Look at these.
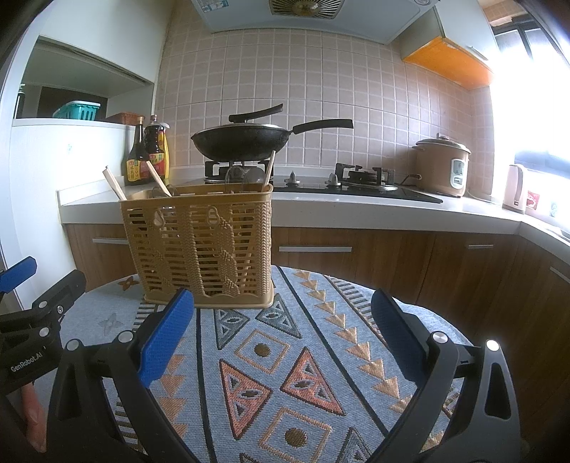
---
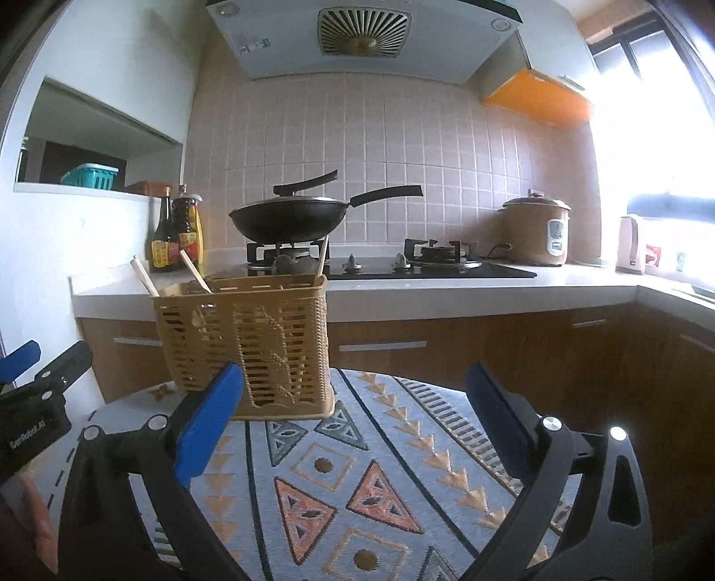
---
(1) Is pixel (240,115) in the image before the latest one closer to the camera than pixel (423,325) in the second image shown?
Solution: No
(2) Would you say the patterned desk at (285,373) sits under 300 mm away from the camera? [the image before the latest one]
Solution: Yes
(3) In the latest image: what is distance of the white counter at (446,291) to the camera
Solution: 418 mm
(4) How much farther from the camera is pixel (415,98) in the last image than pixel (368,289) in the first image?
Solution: 580 mm
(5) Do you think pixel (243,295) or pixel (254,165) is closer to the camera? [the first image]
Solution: Pixel (243,295)
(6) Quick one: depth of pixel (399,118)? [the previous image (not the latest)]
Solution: 860 mm
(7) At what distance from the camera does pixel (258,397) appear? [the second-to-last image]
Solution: 147 mm
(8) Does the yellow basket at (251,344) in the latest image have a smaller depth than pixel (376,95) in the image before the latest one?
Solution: Yes
